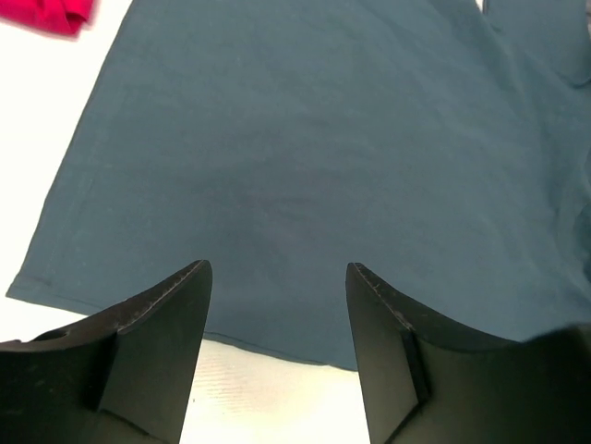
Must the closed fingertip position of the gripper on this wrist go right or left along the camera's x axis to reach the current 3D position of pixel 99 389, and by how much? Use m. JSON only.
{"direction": "left", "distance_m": 0.029}

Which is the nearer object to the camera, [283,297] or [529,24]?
[283,297]

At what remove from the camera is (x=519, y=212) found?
17.17 inches

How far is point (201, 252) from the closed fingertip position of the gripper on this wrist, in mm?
173

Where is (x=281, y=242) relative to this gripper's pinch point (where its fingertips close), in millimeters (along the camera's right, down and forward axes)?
(-4, -3, 182)

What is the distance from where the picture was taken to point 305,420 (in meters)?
0.311

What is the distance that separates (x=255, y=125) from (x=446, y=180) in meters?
0.224

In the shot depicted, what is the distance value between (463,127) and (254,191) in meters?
0.274

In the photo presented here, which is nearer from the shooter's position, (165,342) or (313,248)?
(165,342)

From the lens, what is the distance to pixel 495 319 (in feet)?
1.299

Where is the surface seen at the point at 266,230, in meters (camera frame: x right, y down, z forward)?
(-0.023, 0.003, 0.329)

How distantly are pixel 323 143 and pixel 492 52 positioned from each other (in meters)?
0.295

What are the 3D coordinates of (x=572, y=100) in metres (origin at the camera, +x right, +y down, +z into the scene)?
(0.399, -0.181, 0.505)

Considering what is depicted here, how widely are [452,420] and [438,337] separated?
15 mm

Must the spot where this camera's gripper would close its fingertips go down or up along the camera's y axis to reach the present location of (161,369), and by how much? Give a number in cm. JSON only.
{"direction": "down", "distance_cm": 2.0}

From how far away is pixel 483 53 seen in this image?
0.465m

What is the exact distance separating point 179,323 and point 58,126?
0.260 meters

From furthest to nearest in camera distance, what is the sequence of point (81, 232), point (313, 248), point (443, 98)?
point (443, 98) → point (313, 248) → point (81, 232)

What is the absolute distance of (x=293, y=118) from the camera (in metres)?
0.357

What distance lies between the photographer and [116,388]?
6.9 cm

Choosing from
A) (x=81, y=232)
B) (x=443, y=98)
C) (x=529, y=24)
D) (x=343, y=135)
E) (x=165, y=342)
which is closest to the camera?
(x=165, y=342)

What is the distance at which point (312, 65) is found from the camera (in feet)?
1.229

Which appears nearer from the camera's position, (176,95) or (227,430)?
(227,430)

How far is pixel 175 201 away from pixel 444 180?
291mm

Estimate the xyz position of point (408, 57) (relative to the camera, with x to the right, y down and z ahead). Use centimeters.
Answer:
(13.7, -20.0, 42.1)

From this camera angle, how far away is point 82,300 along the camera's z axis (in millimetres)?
272

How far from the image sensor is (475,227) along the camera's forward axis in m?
0.409
